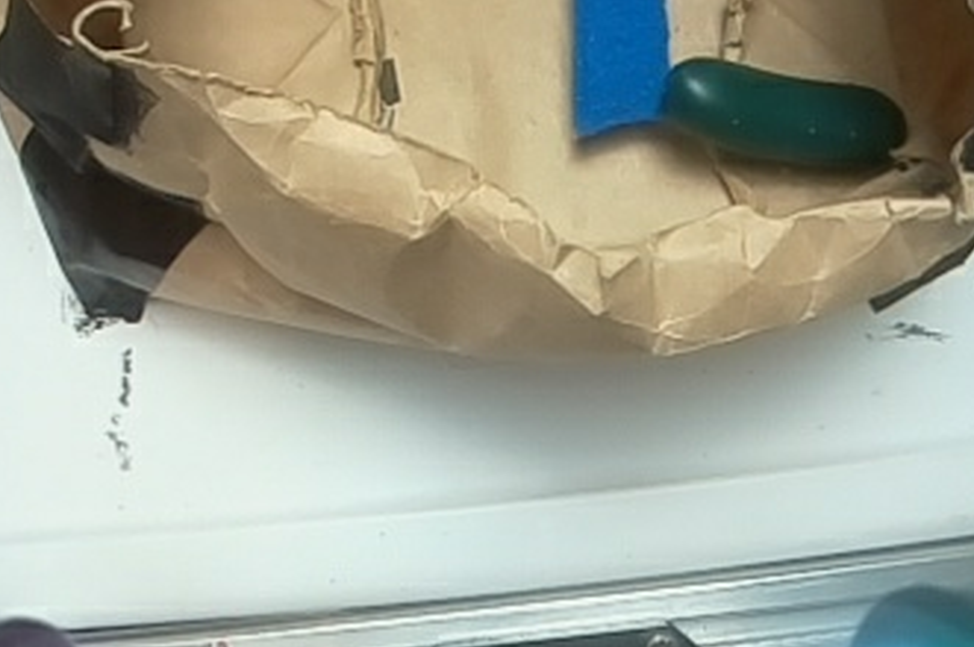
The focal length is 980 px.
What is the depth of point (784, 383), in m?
0.295
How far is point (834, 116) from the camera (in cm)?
27.2
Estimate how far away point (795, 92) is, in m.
0.272
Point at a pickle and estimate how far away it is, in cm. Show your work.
Position in the image: (787, 113)
Edge pixels: (666, 97), (900, 143)
Size in pixels = √((900 - 666)² + (143 - 97)²) = 238 px
Real size ≈ 7.0 cm
Depth = focal length × real size / size in pixels = 980 × 7.0 / 238 = 28.8 cm
